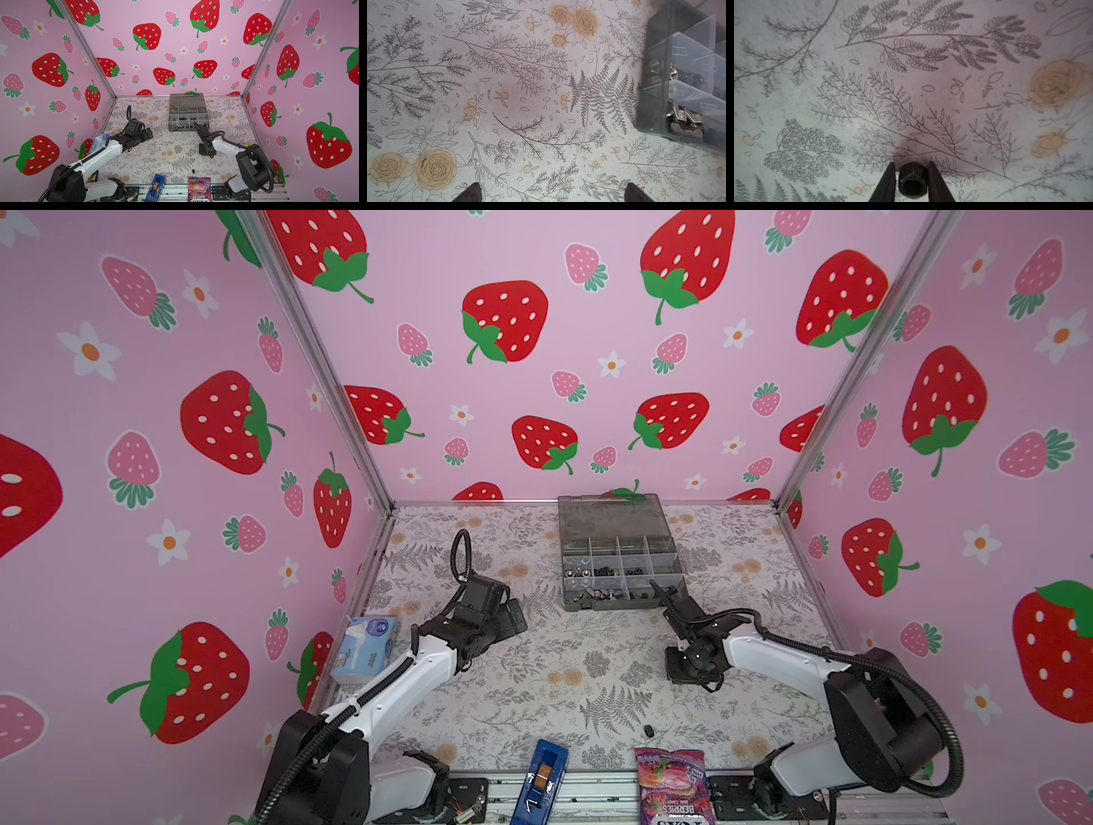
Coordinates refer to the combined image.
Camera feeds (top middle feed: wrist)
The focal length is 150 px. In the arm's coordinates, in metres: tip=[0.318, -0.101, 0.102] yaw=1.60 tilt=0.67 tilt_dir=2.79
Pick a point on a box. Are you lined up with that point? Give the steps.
Box: at (654, 96)
Spot straight below the gripper: (530, 162)
Gap right in the picture ≈ 0.170 m
Gap up in the picture ≈ 0.081 m
Picture right, in the arm's axes = (cos(yaw), sin(yaw)) = (cos(1.60), sin(1.60)) = (-0.029, 1.000)
Picture up, in the arm's axes = (-sin(yaw), cos(yaw)) = (-1.000, -0.029)
Move = gap right × picture right + gap up × picture up = 0.170 × (-0.029, 1.000) + 0.081 × (-1.000, -0.029) = (-0.086, 0.168) m
New position = tip + move = (0.318, -0.101) + (-0.086, 0.168) = (0.232, 0.067) m
Length of the move = √((-0.086)² + 0.168²) = 0.189 m
Lined up (within 0.02 m)? 0.189 ≥ 0.02, so no
